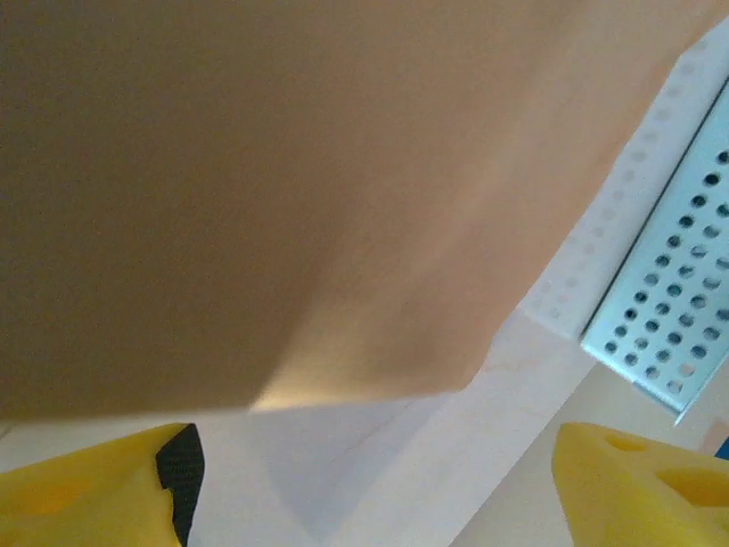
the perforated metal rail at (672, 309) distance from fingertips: 304 millimetres.
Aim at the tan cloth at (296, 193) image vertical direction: Up.
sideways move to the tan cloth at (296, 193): Left: 18 millimetres.
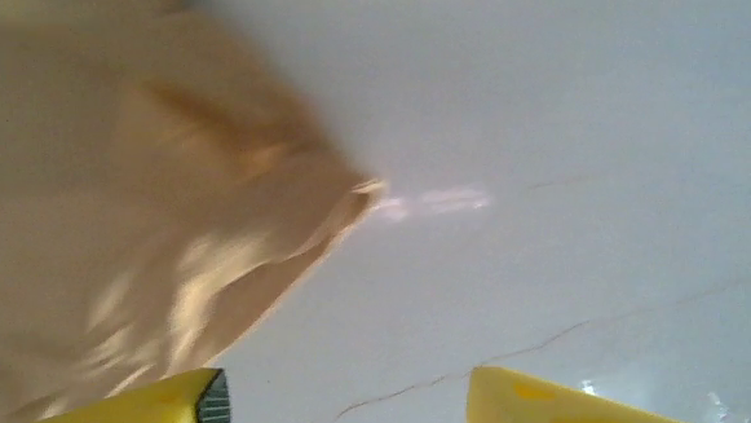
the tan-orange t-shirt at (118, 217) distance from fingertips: 75 millimetres.
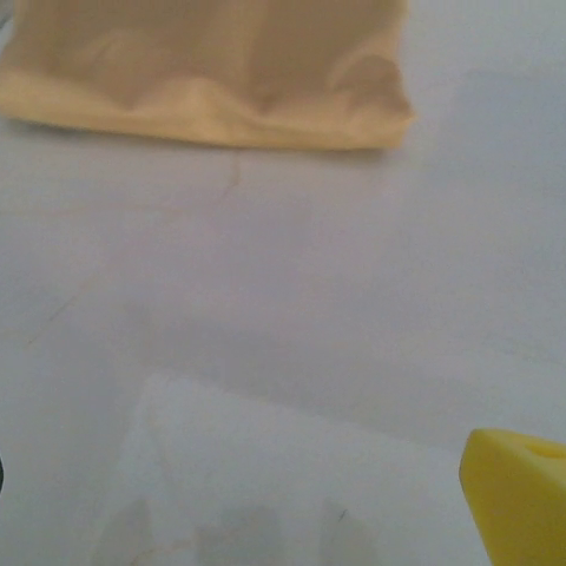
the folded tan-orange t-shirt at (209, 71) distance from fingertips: 186 millimetres.
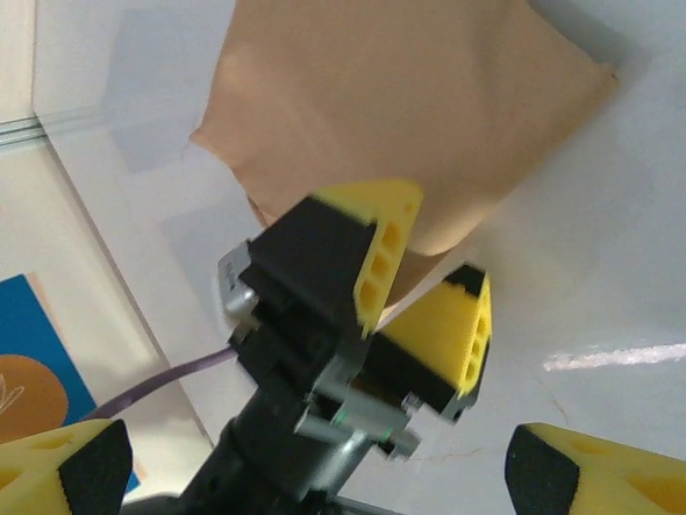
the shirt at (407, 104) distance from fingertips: 206 millimetres.
